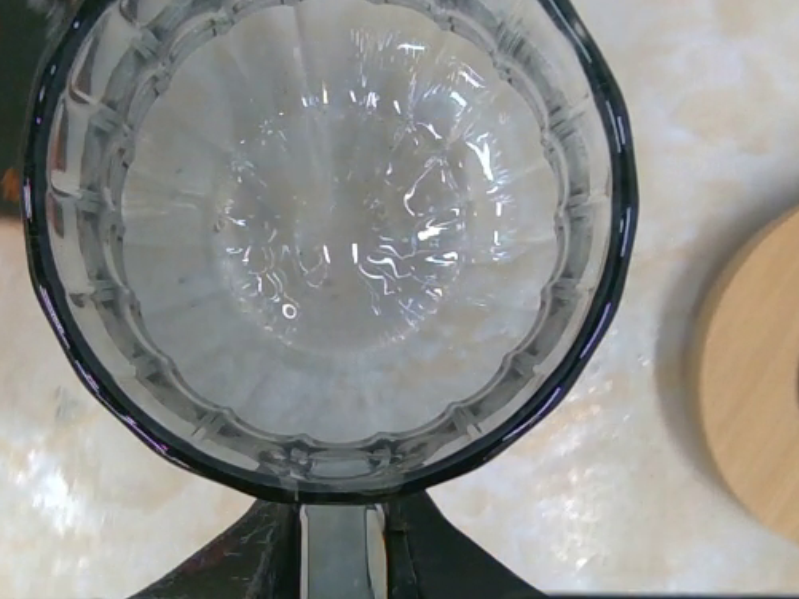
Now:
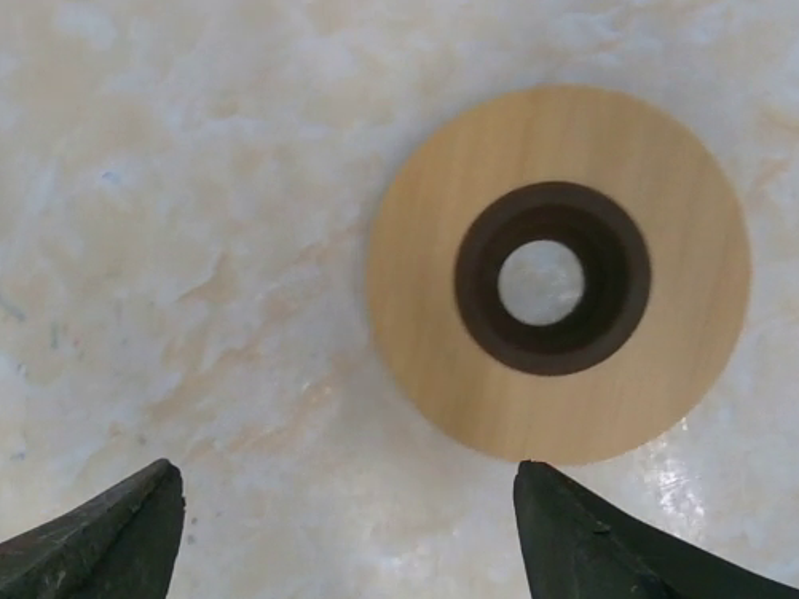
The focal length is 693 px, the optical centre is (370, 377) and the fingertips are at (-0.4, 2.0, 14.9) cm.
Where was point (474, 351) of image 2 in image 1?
out of view
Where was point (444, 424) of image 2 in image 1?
[741, 490]
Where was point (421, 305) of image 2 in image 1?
[763, 361]
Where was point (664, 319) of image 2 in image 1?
out of view
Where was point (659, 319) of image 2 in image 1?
out of view
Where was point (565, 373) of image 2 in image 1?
out of view
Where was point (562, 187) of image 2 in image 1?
out of view
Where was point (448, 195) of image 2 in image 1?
out of view
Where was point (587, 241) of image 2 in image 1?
out of view
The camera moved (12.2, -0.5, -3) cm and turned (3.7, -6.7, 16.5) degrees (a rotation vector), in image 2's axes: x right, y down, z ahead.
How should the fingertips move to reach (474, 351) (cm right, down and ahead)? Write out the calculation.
Match in image 1: out of view, so can't triangulate
Depth ≈ 22.3 cm
Right of the camera = (x - centre x) * depth / focal length = (474 - 370) * 22.3 / 693 = 3.3 cm
Down from the camera = (y - centre y) * depth / focal length = (351 - 377) * 22.3 / 693 = -0.8 cm
Offset = (right, down, depth) - fingertips = (3.3, -0.8, 22.3) - (-0.4, 2.0, 14.9) = (3.7, -2.8, 7.4) cm
Is that point where the fingertips would close? no
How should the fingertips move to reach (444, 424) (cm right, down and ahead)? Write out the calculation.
Match in image 1: (741, 490)
Lens distortion: small
Corrected for the turn = (741, 490) rotated by (-3.7, 6.7, -16.5) degrees = (881, 414)
Parallax in x = 881 - 444 = 437 px
Pixels from centre = 881 - 370 = 511 px
Depth = (focal length * move right - pixels from centre * move ahead) / parallax = (693 * 12.2 - 511 * (-3)) / 437 = (8454.6 - (-1533)) / 437 = 9987.6 / 437 = 22.9 cm
Right of the camera = (x - centre x) * depth / focal length = (444 - 370) * 22.9 / 693 = 2.4 cm
Down from the camera = (y - centre y) * depth / focal length = (424 - 377) * 22.9 / 693 = 1.6 cm
Offset = (right, down, depth) - fingertips = (2.4, 1.6, 22.9) - (-0.4, 2.0, 14.9) = (2.8, -0.4, 8.0) cm
Is that point where the fingertips would close? no
